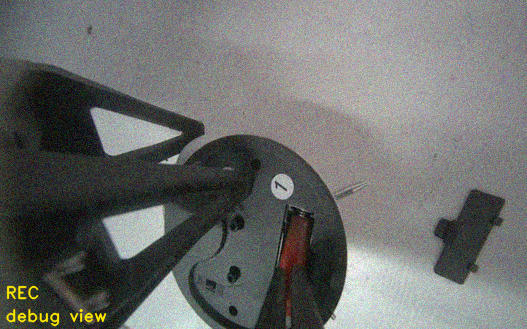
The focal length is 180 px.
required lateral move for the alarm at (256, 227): Left.
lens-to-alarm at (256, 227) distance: 103 mm.
